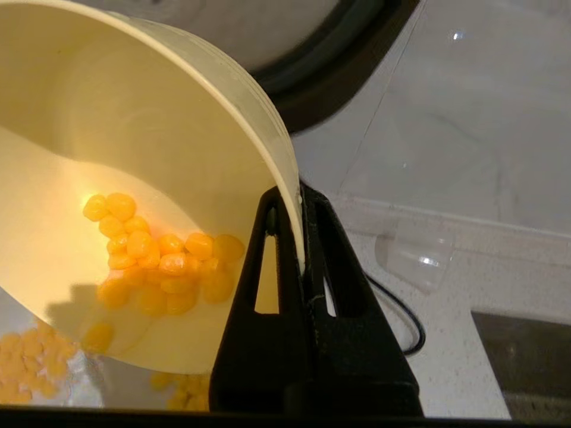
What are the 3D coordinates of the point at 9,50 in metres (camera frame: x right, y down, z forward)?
(-0.085, -0.050, 0.112)

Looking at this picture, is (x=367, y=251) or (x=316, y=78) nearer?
(x=316, y=78)

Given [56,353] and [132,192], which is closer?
[132,192]

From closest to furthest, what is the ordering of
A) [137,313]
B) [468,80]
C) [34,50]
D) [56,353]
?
1. [34,50]
2. [137,313]
3. [56,353]
4. [468,80]

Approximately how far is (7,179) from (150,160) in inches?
2.20

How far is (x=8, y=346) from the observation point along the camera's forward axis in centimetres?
24.8

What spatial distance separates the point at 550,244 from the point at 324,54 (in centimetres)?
50.2

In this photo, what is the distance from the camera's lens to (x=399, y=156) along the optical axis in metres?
0.461

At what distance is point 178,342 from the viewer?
0.533 feet

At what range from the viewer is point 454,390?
0.392 m

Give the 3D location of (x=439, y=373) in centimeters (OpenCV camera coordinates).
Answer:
(15.6, 16.2, 40.0)

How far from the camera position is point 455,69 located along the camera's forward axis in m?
0.395

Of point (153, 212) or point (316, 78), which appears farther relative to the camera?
point (316, 78)

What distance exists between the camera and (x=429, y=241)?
53.3 centimetres

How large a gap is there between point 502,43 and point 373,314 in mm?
398

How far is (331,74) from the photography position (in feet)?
0.852

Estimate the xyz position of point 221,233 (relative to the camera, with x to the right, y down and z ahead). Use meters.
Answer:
(-0.030, 0.009, 0.175)

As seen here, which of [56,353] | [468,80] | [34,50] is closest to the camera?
[34,50]

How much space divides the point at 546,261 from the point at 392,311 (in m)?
0.306

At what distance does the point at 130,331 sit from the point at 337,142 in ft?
1.087

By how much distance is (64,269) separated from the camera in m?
0.159

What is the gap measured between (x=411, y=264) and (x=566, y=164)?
8.59 inches

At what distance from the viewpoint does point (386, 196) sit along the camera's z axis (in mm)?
501
